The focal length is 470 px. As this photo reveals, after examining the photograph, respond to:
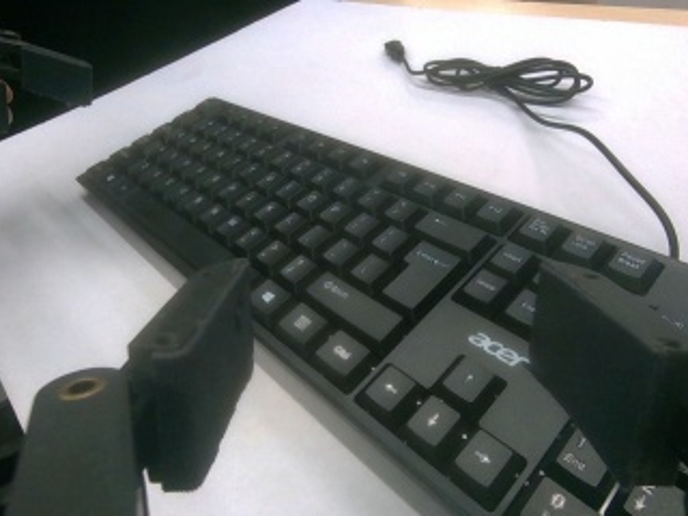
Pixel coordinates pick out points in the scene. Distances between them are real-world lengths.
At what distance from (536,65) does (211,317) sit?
1.049 ft

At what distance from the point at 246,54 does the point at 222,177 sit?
0.29 meters

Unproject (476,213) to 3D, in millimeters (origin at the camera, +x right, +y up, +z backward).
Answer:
(61, 20, -216)

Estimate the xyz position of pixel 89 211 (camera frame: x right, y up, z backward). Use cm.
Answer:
(-18.2, 3.3, -33.4)

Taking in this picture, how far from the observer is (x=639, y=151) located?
25.9 centimetres

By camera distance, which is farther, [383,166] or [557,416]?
[383,166]

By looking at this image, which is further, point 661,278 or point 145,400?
point 661,278

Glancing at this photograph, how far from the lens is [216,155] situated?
1.022ft

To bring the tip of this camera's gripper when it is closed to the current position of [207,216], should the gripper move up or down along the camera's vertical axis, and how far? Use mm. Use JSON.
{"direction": "up", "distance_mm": 30}

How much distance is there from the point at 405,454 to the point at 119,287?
0.637 feet

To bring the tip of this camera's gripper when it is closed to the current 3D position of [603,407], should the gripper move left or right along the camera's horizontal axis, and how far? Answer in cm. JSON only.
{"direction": "right", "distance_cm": 3.1}

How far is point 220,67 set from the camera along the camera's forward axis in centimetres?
50.1

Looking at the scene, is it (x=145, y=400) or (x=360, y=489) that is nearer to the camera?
(x=145, y=400)

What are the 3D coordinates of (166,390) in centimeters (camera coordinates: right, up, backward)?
(-2.5, -1.9, -6.7)

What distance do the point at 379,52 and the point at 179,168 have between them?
0.24m

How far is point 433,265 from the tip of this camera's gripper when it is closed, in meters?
0.09

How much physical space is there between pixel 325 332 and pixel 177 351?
0.12m

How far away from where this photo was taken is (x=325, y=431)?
0.18m

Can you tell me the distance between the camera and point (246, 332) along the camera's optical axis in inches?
3.60

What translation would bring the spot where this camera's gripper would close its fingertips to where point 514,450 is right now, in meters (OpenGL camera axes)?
(0.042, -0.052, -0.029)

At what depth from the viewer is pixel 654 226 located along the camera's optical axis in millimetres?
216

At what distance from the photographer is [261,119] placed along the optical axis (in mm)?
334

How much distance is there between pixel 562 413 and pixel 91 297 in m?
0.24

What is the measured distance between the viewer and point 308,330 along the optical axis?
190 mm

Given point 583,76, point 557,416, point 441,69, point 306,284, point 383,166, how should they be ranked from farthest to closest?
point 441,69
point 583,76
point 383,166
point 306,284
point 557,416

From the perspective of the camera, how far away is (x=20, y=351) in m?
0.24

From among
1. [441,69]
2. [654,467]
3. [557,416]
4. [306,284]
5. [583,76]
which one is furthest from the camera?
[441,69]
